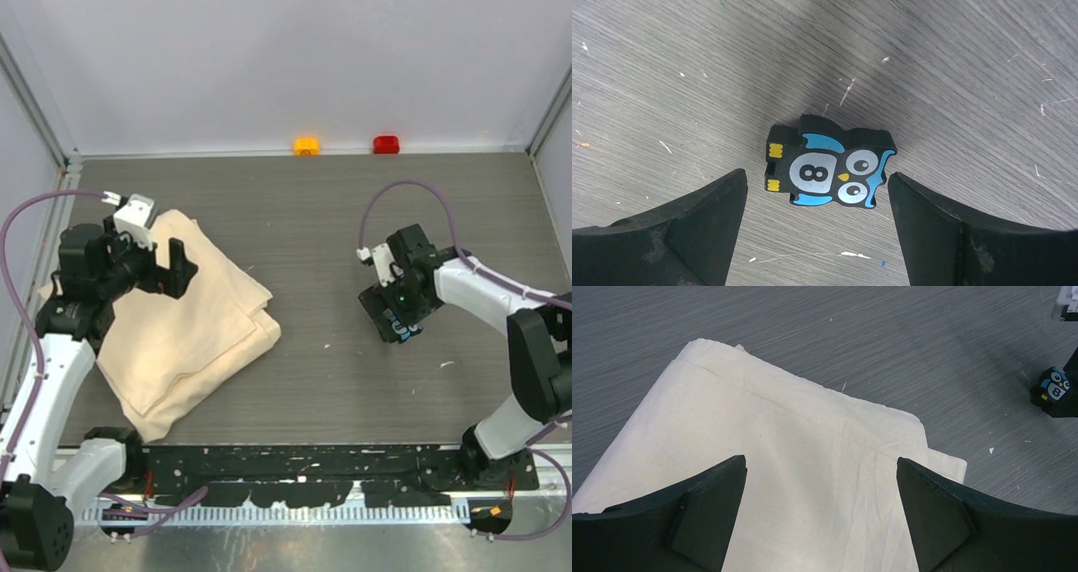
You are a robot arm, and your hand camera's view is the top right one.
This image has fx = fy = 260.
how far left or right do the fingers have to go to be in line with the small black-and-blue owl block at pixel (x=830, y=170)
Right by 0.8 centimetres

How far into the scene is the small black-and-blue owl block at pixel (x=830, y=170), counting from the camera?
14.2 centimetres

